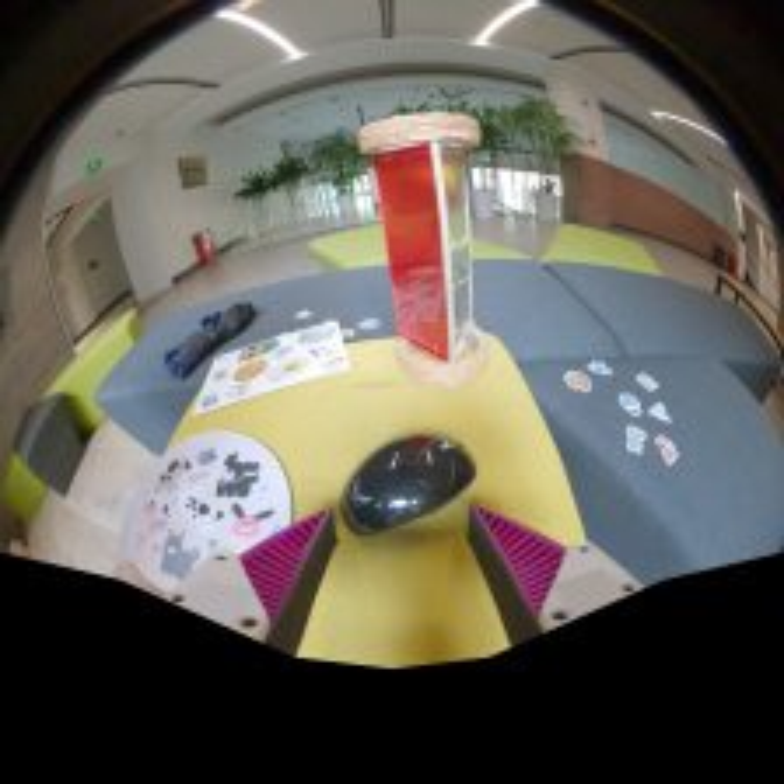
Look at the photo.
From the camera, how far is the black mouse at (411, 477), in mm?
Approximately 191 millimetres.
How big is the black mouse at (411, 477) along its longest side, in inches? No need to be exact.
Approximately 4 inches.
